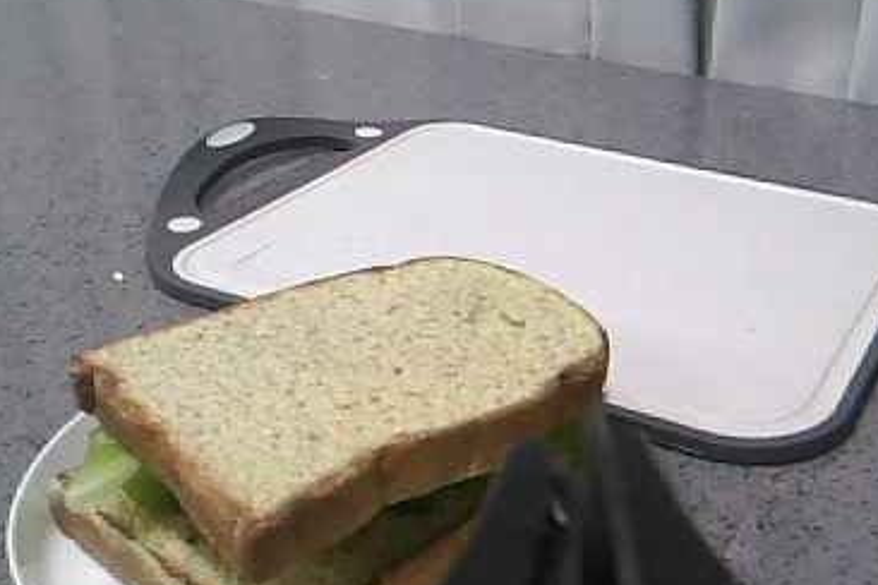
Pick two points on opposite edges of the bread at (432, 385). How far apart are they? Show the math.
Physical size ~ 13.6 cm
Endpoints: (154, 470), (602, 335)
Size in the image = sqrt((602 - 154)**2 + (470 - 335)**2) = 468 px
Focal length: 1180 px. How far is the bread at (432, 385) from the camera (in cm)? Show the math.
Depth = focal length * physical size / size in the image = 1180 * 13.6 / 468 = 34.3 cm
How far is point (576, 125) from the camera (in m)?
0.732
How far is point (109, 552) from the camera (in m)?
0.348
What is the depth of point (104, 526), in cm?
34.6
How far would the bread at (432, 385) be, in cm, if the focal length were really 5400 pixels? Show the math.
Depth = focal length * physical size / size in the image = 5400 * 13.6 / 468 = 156.9 cm
